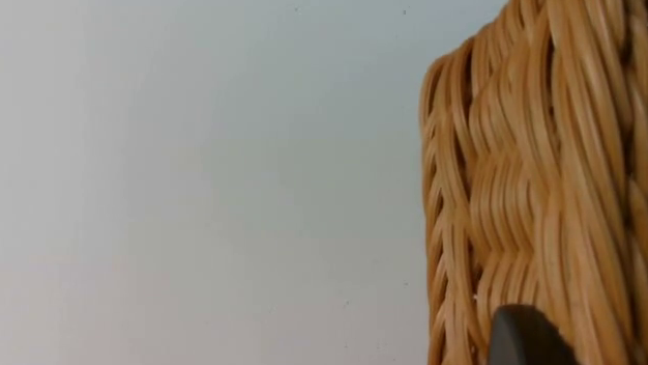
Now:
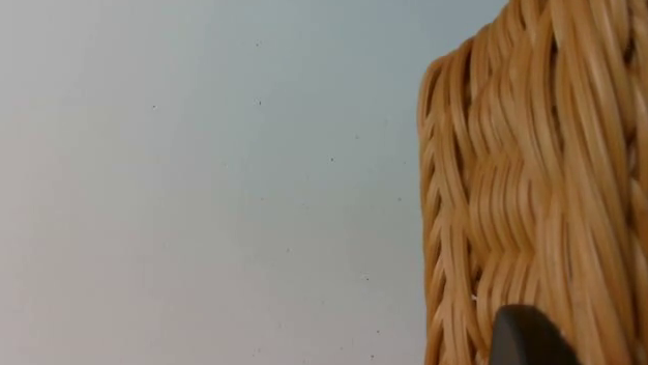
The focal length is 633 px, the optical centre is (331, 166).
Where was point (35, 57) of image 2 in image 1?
out of view
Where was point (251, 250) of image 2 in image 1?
[376, 154]
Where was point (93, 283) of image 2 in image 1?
[224, 168]
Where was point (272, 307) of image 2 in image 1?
[393, 212]
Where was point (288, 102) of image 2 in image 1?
[429, 4]
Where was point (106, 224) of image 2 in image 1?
[239, 114]
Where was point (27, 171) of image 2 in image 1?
[171, 57]
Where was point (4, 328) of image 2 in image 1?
[143, 199]
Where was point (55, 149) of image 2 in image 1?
[197, 38]
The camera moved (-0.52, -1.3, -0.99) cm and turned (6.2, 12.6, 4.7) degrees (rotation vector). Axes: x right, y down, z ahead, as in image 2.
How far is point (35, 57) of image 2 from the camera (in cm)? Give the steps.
Same point in image 1: out of view, so can't triangulate
Estimated depth: about 32.3 cm
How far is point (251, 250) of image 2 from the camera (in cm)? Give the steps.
Same point in image 1: (376, 154)
Lens distortion: small
With the camera's turn undone = (376, 154) rotated by (-6.2, -12.6, -4.7) degrees = (238, 225)
Shift in y = 225 - 250 = -25 px
Pixels from centre = 225 - 166 = 59 px
Depth = (focal length * move down - pixels from centre * move ahead) / shift = (633 * (-1.3) - 59 * (-0.99)) / (-25) = (-822.9 - (-58.41)) / (-25) = -764.49 / (-25) = 30.6 cm
